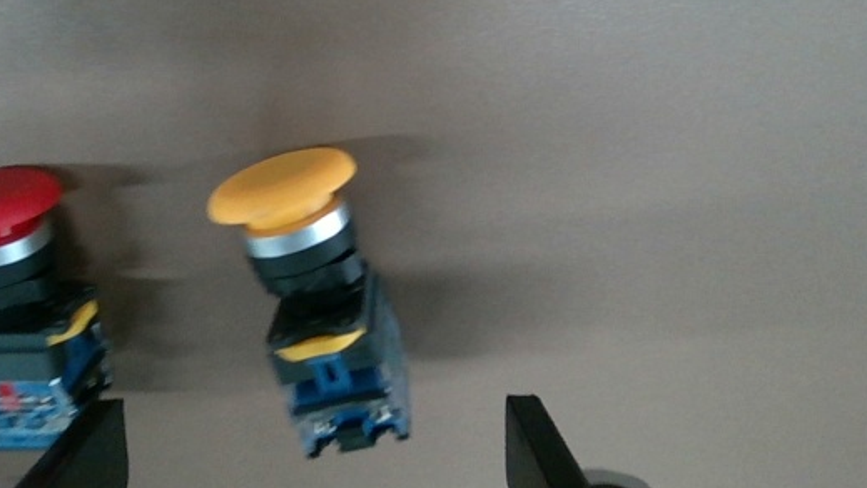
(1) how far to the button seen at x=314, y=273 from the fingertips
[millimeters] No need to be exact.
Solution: About 34mm straight-line.
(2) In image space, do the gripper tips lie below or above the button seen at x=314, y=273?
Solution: The gripper tips appear below the button seen at x=314, y=273 in the photo.
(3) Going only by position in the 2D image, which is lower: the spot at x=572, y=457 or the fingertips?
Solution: The spot at x=572, y=457 is lower in the 2D image.
